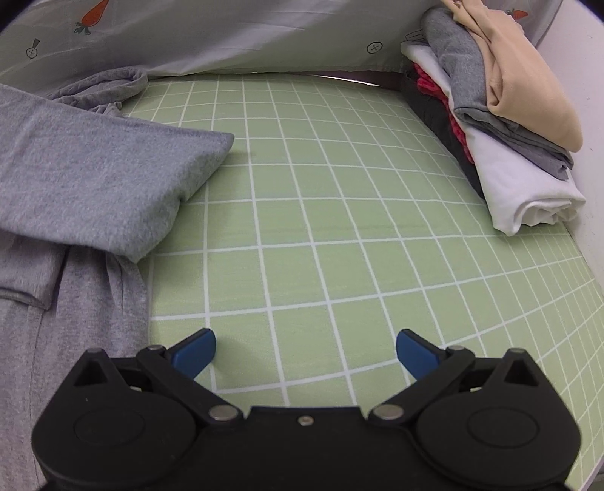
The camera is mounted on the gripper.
From where this photo was taken, how far away is the point at (396, 227)? Measure in inches. Answer in JSON. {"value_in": 9.0}
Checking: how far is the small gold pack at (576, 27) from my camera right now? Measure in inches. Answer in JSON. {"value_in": null}
For the point at (323, 330) and the mat at (321, 234), whose distance to the camera is larger? Answer in JSON. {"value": "mat at (321, 234)"}
